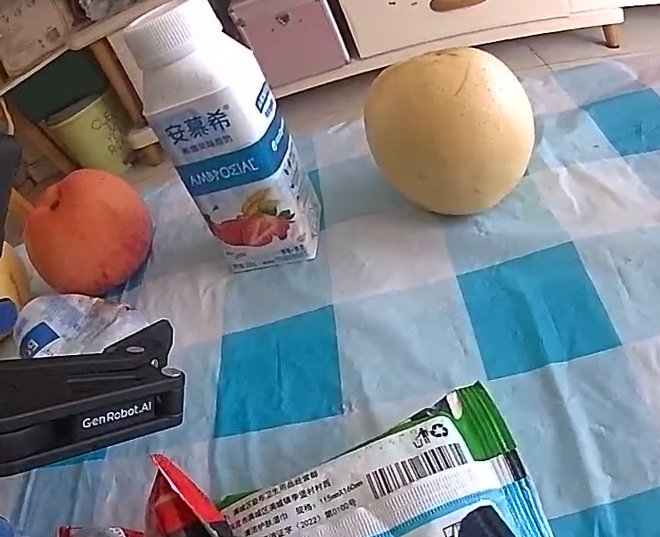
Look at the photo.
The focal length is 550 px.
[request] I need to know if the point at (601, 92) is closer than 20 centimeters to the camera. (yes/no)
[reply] No.
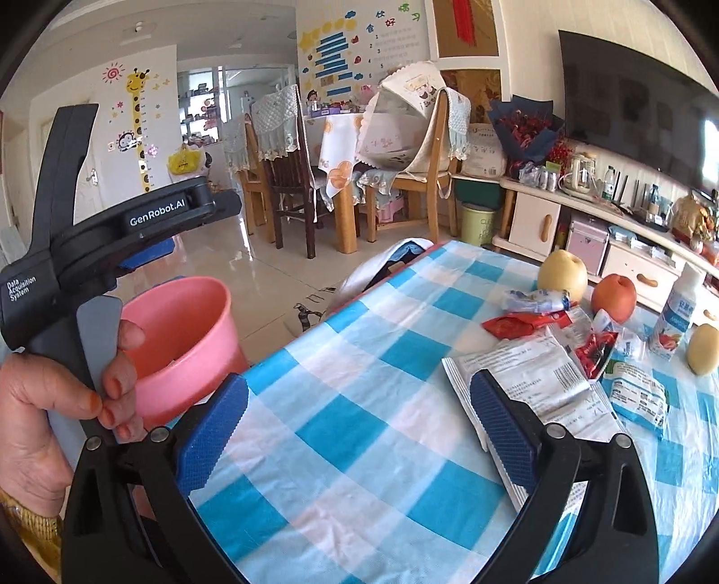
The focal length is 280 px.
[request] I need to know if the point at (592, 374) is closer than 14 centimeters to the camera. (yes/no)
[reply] No.
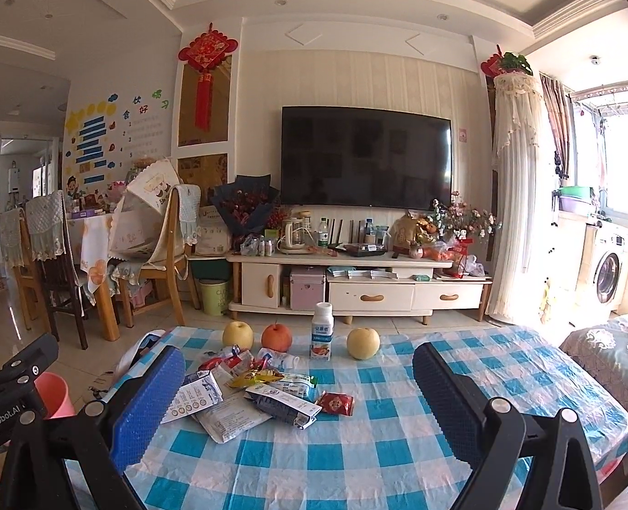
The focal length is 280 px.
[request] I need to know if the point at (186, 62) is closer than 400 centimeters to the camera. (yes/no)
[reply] Yes.
